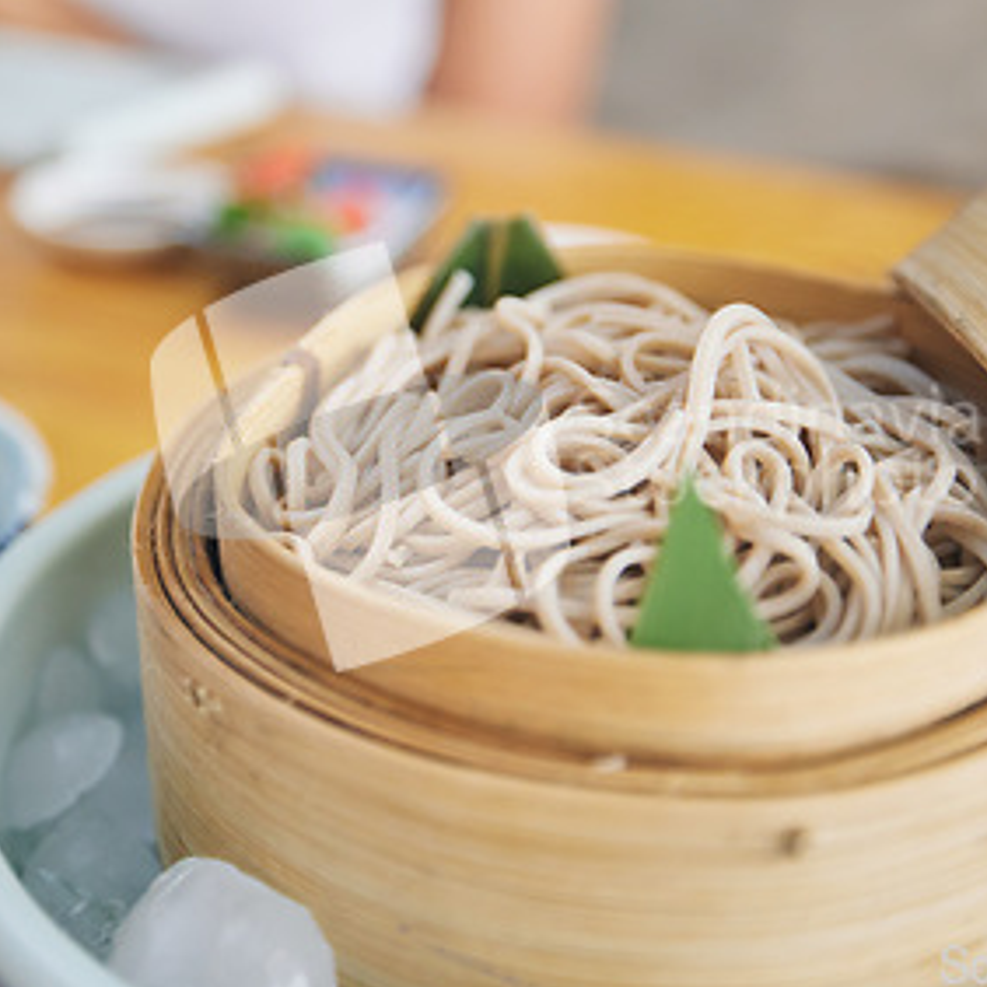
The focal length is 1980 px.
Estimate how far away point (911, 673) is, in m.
0.343
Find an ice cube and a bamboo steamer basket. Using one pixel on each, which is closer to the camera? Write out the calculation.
Ice cube: pixel (89, 873), depth ≈ 40.3 cm
Bamboo steamer basket: pixel (624, 673), depth ≈ 33.3 cm
Compare the depths: 33.3 < 40.3
Answer: bamboo steamer basket
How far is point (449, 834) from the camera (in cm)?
33.7
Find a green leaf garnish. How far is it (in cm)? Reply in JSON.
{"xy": [698, 589], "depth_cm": 35.0}
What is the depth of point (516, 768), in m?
0.333
